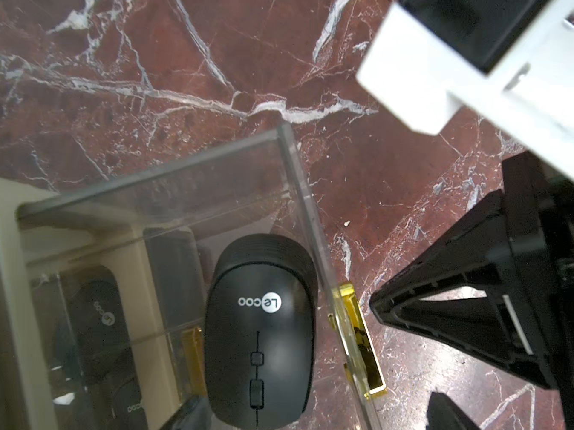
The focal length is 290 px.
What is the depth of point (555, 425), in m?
0.24
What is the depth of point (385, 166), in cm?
25.9
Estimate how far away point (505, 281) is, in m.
0.09
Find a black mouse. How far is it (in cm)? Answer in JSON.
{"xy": [259, 316], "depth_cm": 13.7}
